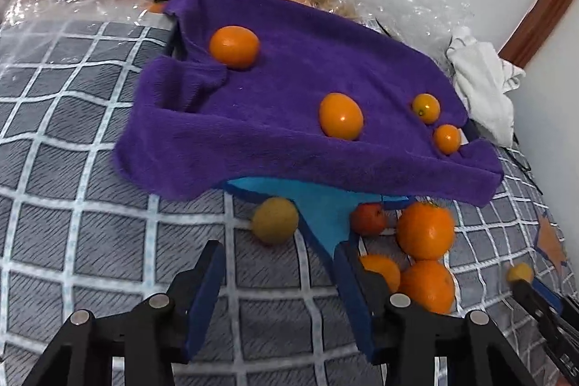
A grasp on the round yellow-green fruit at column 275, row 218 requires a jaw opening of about 2.3 centimetres.
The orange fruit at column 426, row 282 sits 14.2 centimetres from the camera.
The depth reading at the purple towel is 13.3 centimetres.
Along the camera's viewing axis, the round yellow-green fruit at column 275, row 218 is 14.2 centimetres out.
